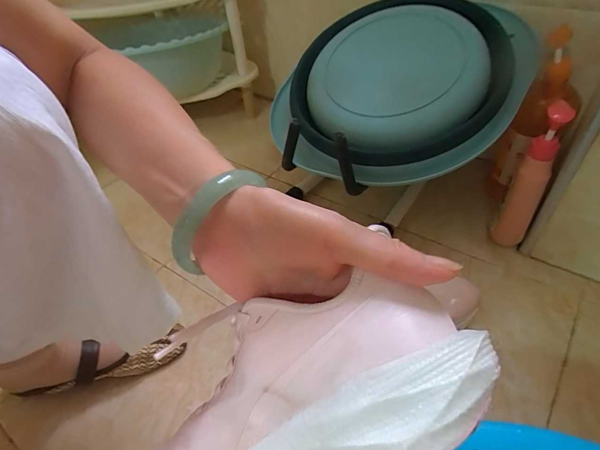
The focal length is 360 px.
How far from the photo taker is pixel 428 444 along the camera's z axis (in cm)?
13.6

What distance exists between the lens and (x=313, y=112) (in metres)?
0.598

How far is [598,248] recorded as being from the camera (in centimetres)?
51.9

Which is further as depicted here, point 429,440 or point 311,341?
point 311,341

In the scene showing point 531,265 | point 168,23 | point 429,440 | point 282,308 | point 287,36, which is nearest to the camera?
point 429,440

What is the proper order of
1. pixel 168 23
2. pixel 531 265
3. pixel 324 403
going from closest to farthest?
pixel 324 403, pixel 531 265, pixel 168 23

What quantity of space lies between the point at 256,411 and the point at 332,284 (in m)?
0.077

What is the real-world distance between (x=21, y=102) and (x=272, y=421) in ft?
0.720

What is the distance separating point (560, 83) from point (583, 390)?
44.8 centimetres

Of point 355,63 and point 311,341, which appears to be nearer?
point 311,341

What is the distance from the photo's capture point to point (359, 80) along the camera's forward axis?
58.2cm

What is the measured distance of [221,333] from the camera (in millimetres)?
531

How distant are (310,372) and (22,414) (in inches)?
20.36

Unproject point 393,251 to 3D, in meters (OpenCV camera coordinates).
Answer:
(0.044, 0.013, 0.170)

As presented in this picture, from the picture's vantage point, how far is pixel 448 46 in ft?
1.857

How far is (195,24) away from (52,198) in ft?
3.101

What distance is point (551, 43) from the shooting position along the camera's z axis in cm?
58.4

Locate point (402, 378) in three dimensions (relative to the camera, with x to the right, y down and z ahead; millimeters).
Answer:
(43, 64, 147)

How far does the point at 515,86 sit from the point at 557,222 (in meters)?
0.240

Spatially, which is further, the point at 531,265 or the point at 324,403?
the point at 531,265

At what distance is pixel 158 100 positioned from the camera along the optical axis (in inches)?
10.49

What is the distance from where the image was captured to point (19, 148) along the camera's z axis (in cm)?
20.6

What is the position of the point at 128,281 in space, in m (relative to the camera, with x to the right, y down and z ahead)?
(-0.142, 0.047, 0.300)
